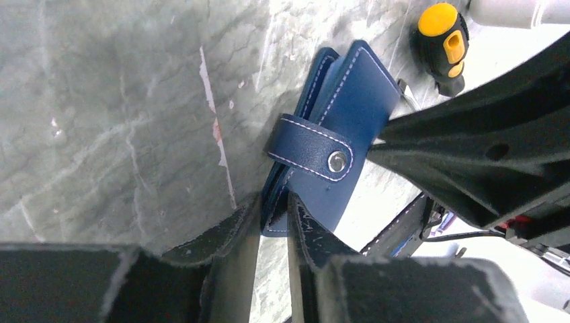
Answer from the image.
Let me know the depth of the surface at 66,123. 8.3 centimetres
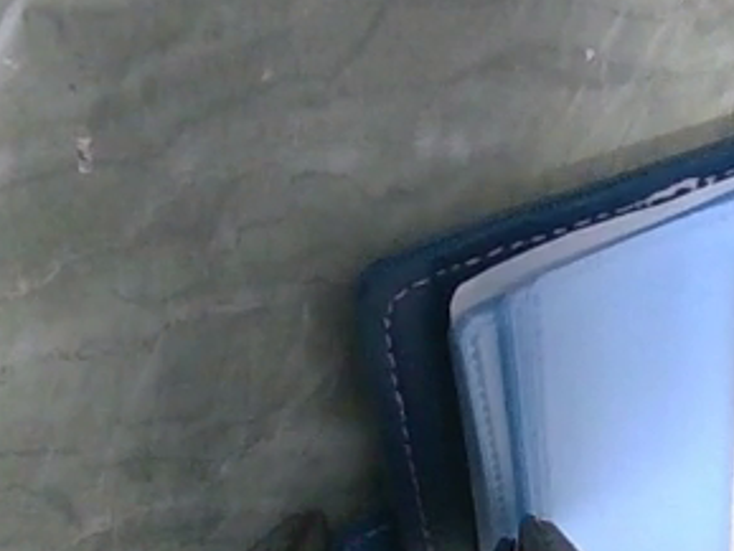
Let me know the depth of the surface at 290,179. 12.5 centimetres
